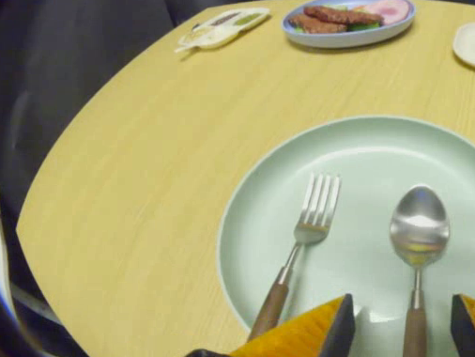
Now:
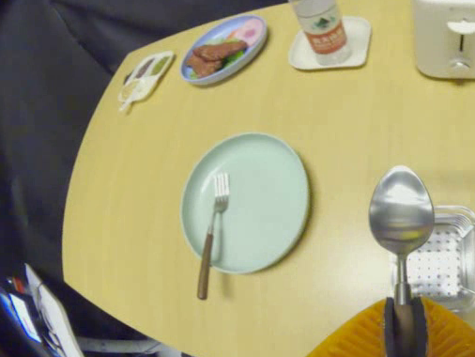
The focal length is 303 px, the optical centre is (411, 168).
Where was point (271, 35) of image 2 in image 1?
[418, 20]
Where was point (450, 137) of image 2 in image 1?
out of view
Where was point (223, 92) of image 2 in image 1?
[340, 63]
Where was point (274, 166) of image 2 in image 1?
[442, 190]
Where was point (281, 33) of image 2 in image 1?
[431, 21]
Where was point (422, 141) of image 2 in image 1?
out of view
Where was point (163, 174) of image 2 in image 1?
[200, 147]
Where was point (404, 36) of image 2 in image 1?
out of view
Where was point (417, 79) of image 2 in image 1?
out of view
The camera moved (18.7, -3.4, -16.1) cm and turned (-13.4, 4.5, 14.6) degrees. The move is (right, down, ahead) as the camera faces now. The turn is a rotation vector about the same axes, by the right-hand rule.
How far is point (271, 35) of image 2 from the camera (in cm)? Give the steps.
In image 1: (418, 20)
Lens distortion: too large to triangulate
Depth by eye ≈ 51.7 cm
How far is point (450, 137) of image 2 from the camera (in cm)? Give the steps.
In image 1: out of view, so can't triangulate
Depth by eye ≈ 39.7 cm
